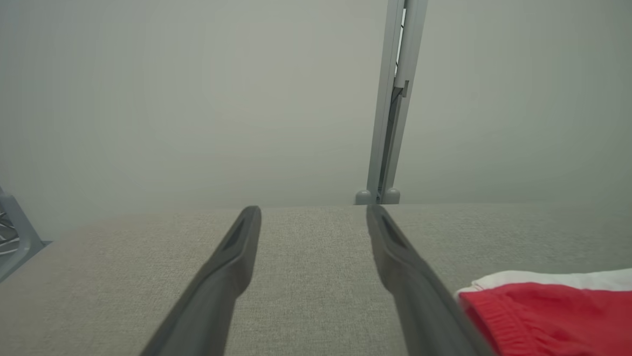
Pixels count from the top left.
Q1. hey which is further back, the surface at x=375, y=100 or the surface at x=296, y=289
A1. surface at x=375, y=100

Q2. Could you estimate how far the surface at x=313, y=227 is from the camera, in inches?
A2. 13.2

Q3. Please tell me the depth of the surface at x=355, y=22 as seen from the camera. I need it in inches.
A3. 19.4

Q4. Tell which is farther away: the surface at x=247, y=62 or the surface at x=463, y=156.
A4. surface at x=463, y=156

